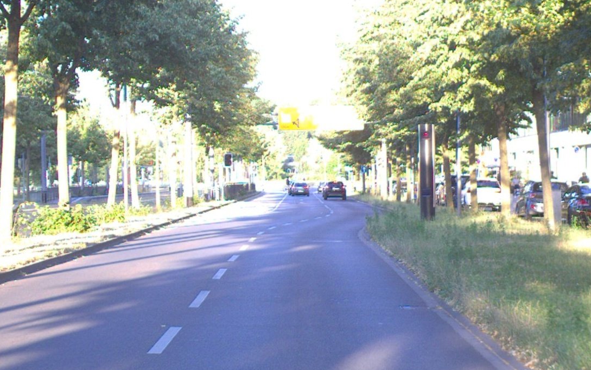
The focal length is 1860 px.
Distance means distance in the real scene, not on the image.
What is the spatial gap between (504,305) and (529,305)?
0.30 meters

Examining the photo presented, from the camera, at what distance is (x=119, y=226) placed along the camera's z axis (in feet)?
152

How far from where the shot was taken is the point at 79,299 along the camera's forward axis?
22141 millimetres

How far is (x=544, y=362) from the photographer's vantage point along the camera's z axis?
592 inches

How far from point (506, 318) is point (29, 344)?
492 centimetres

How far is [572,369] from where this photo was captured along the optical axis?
1373 cm

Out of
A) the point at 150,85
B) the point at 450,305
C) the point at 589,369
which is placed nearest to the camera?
the point at 589,369

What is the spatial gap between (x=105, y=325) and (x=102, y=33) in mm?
27212

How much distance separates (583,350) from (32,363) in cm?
443

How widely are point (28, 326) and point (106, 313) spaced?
184 centimetres

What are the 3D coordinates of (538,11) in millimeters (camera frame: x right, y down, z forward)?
(3169, -2247, 24198)

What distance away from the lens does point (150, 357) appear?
1566 cm

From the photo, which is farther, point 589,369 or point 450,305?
point 450,305

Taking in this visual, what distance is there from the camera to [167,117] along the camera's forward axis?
76.9 meters

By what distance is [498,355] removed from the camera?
53.1 ft

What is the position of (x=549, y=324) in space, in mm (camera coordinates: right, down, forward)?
(2300, 1255, 16805)

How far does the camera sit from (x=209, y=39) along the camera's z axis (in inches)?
2220

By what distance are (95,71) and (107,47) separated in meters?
0.96

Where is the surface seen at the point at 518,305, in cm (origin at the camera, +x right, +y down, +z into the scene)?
(233, 126, 1949)

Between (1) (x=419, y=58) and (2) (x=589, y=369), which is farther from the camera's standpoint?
(1) (x=419, y=58)

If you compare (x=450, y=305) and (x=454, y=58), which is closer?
(x=450, y=305)

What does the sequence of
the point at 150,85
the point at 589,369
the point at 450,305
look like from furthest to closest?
1. the point at 150,85
2. the point at 450,305
3. the point at 589,369

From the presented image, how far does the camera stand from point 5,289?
935 inches
